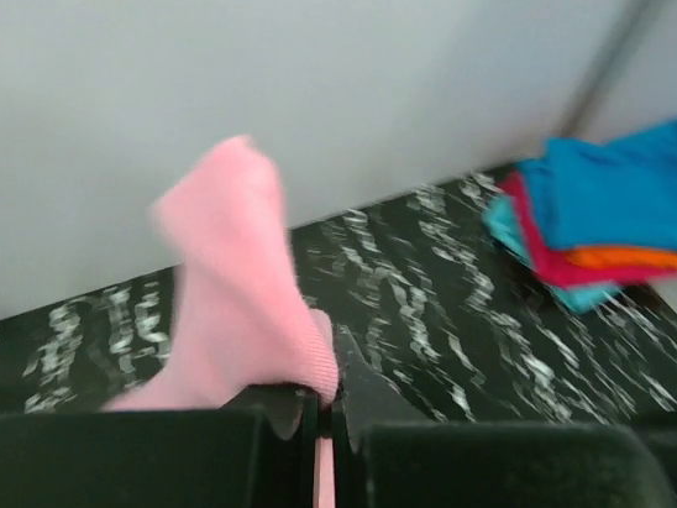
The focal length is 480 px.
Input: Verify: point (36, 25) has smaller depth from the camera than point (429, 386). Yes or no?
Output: Yes
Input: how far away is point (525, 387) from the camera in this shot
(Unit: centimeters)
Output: 63.8
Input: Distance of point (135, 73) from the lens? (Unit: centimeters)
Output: 46.1
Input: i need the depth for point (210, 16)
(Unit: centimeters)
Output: 45.2
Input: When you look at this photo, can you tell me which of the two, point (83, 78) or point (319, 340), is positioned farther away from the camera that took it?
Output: point (83, 78)
